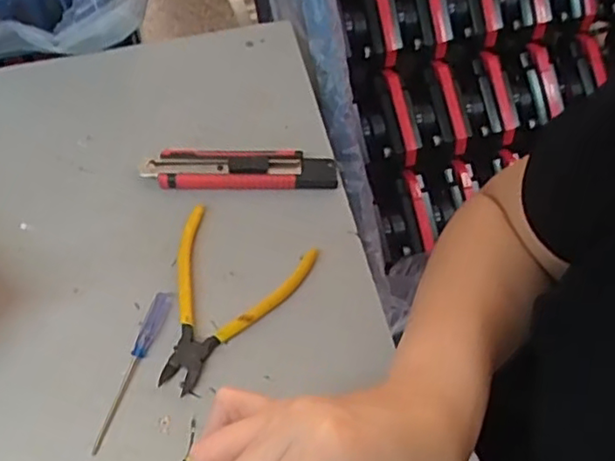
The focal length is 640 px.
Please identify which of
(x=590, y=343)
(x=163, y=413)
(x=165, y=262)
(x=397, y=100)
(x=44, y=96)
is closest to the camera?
(x=590, y=343)

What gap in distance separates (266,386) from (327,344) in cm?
5.5

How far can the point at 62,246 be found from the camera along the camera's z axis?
1.730 feet

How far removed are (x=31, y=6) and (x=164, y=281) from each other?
12.73 inches

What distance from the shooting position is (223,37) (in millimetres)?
631

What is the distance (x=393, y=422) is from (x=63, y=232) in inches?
14.46

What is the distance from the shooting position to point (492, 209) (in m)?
0.42

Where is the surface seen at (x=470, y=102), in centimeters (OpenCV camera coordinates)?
(24.1, -18.9, 94.8)

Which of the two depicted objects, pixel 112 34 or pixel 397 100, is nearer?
pixel 112 34

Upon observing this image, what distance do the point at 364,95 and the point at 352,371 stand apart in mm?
525

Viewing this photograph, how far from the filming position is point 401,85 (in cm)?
91.6

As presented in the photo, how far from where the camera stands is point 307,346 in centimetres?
48.6

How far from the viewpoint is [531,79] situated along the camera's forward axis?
96.6 cm

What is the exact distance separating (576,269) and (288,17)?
1.325 ft

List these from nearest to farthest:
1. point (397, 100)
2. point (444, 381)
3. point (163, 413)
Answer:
point (444, 381) < point (163, 413) < point (397, 100)

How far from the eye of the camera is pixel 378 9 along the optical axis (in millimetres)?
912

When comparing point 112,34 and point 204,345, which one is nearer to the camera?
point 204,345

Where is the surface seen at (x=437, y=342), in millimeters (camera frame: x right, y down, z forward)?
(68, 59, 338)

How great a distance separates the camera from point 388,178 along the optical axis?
929 mm

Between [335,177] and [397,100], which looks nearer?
[335,177]

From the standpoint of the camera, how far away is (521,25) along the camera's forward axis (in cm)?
94.6

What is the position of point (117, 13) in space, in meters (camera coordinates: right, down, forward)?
(-0.184, -0.210, 0.621)

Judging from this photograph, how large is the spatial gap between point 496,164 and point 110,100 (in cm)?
59.3
